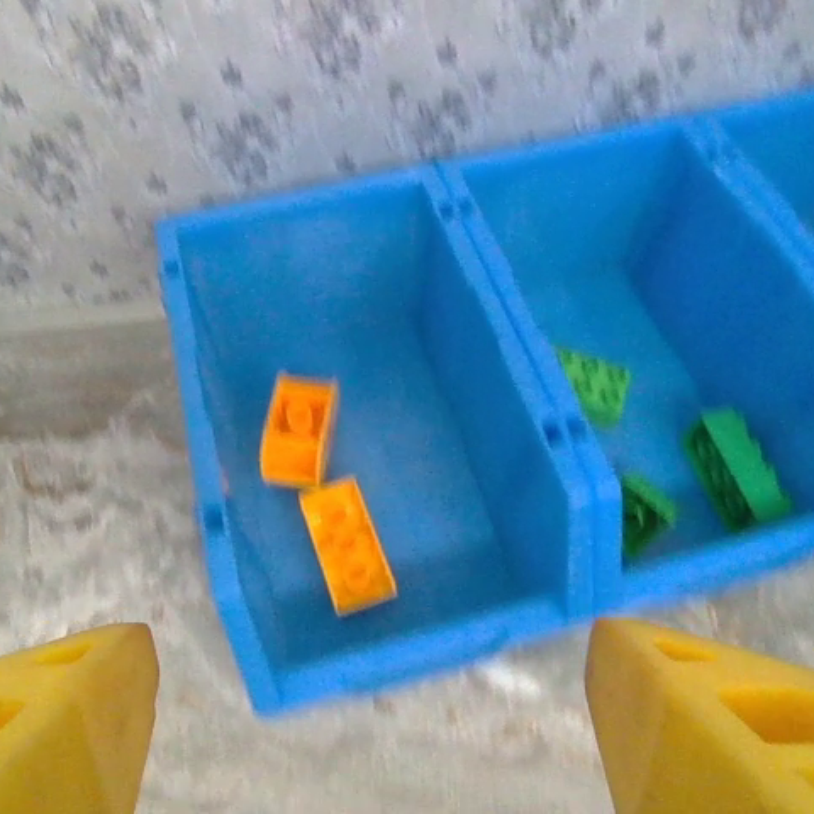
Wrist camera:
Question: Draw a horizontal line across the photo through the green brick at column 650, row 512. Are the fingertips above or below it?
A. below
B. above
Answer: A.

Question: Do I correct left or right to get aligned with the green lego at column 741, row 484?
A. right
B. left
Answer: A.

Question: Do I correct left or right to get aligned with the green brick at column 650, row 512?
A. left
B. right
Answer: B.

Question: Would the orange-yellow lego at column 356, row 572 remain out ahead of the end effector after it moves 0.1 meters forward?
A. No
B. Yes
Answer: B.

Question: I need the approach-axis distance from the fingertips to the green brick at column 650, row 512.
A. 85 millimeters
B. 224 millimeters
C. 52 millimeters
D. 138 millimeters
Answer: B.

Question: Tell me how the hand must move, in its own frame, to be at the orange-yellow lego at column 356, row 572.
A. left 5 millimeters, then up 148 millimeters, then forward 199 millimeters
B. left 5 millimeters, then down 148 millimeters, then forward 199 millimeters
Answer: B.

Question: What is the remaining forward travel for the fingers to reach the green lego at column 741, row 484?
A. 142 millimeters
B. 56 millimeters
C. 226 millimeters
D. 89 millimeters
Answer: C.

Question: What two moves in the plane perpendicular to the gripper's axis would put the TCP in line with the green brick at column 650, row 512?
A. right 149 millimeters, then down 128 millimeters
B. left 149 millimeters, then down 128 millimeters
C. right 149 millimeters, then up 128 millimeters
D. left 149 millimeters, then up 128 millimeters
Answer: A.

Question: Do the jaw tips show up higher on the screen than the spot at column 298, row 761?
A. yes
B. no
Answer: A.

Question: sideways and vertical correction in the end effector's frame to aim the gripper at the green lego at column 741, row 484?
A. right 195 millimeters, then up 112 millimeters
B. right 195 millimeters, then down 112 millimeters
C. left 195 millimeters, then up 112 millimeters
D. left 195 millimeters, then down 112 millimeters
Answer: B.

